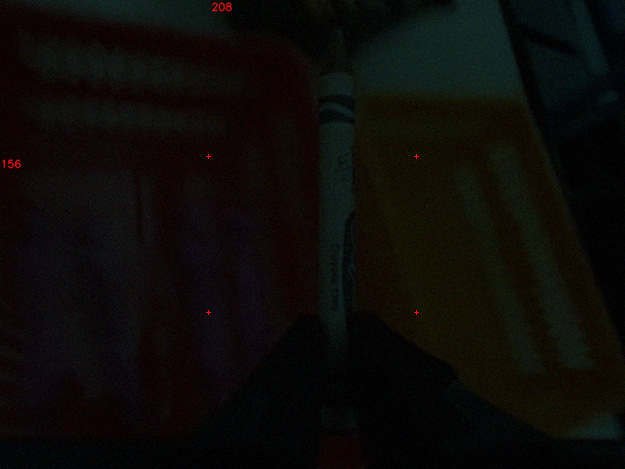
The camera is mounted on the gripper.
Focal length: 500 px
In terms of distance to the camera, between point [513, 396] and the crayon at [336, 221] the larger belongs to point [513, 396].
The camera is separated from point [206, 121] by 8.6 inches.
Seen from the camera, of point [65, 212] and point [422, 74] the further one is point [422, 74].
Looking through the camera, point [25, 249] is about 6.9 inches away.
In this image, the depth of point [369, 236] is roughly 7.7 inches.
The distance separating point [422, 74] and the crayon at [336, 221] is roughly 9.4 inches.
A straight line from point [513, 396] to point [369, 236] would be 5.0 inches long.
